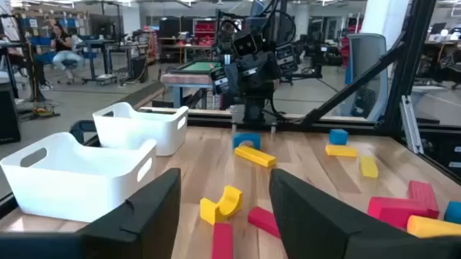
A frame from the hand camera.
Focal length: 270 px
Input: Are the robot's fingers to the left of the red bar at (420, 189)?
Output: Yes.
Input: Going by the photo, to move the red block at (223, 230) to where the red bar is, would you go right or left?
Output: Right.
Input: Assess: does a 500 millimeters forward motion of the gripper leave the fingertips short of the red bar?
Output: No.
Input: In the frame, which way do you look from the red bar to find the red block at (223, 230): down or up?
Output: Down.
